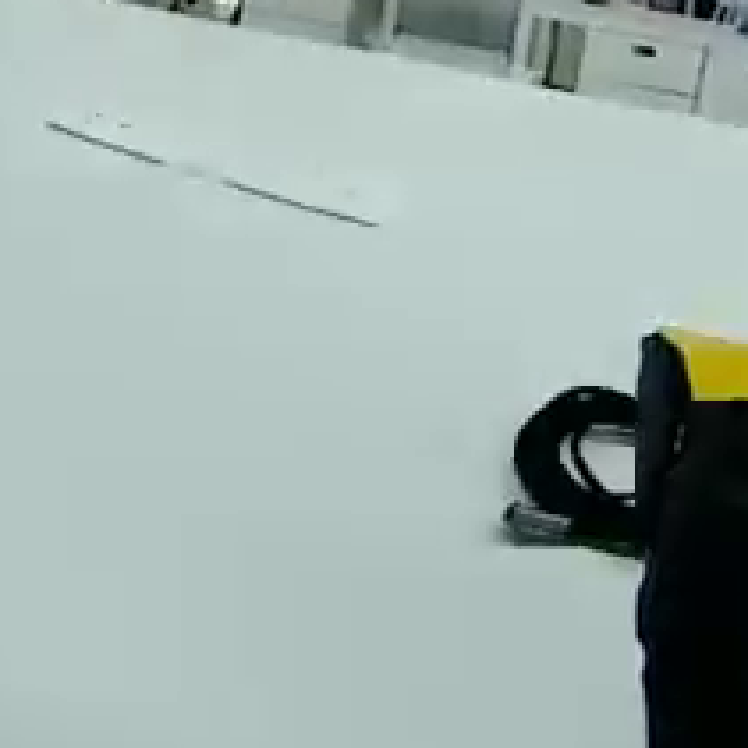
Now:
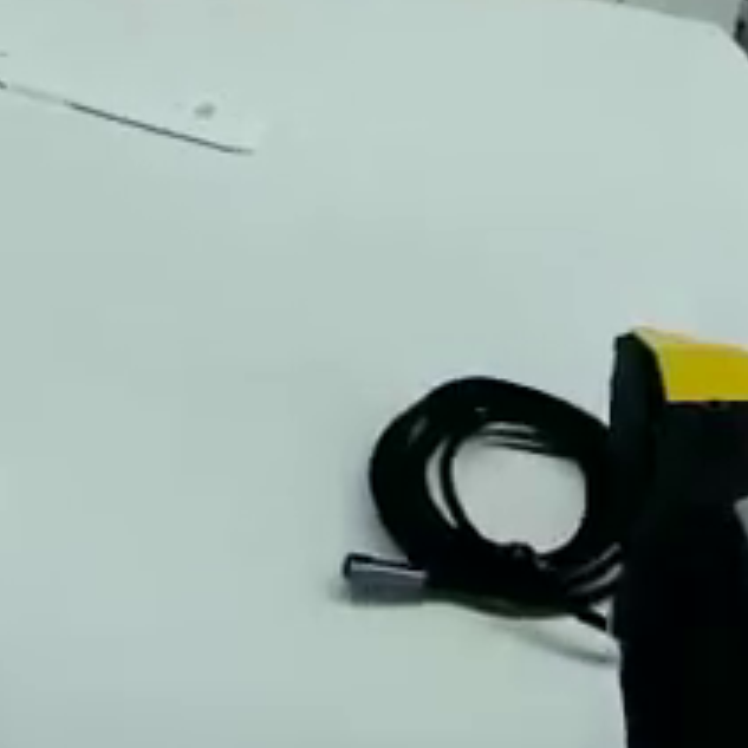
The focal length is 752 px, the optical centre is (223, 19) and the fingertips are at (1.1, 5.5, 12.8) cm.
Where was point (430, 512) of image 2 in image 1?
[566, 479]
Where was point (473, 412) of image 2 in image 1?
[588, 410]
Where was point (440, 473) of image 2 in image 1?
[572, 451]
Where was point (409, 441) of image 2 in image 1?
[545, 431]
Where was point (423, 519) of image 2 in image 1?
[561, 484]
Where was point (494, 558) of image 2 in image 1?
[622, 511]
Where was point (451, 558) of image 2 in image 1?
[587, 512]
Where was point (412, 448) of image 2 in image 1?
[549, 435]
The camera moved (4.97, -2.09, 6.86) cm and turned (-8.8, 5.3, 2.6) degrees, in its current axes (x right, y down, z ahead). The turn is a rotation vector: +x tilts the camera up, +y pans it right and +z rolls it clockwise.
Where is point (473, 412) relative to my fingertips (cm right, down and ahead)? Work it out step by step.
Match in image 1: (588, 410)
Lens distortion: too large to triangulate
Estimated depth ~ 22.8 cm
Right of the camera ~ 8.8 cm
Down from the camera ~ 13.9 cm
Offset = (right, down, depth) - fingertips = (8.8, 13.9, 22.8) - (1.1, 5.5, 12.8) = (7.7, 8.4, 10.0) cm
Between the fingers? no
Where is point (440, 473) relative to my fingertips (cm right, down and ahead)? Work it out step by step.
Match in image 1: (572, 451)
Lens distortion: too large to triangulate
Estimated depth ~ 20.2 cm
Right of the camera ~ 7.0 cm
Down from the camera ~ 14.6 cm
Offset = (right, down, depth) - fingertips = (7.0, 14.6, 20.2) - (1.1, 5.5, 12.8) = (5.9, 9.1, 7.4) cm
Between the fingers? no
